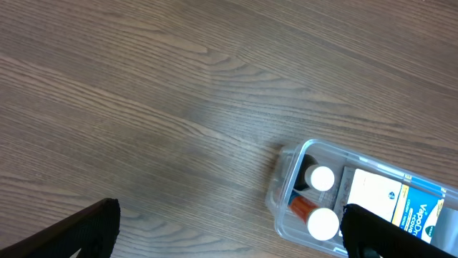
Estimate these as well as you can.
Prompt: Is the container located at column 295, row 233 further left than the gripper is? Write 1 for yes and 0 for no.
Response: 0

Prompt: The white cap located at column 323, row 223, relative to the gripper: left side or right side?
Response: The white cap located at column 323, row 223 is positioned to the gripper's right.

Prompt: How much up-down offset separates the container located at column 295, row 233 from the TCP's approach line in the tool frame? Measure in millimeters. Roughly is fine.
Response: From the hand camera's perspective, the container located at column 295, row 233 is offset from the gripper centerline by 206 millimeters down.

Prompt: Going 200 millimeters along the direction the fingers point: short of the white cap located at column 323, row 223 still? Write 1 for yes and 0 for no.
Response: 0

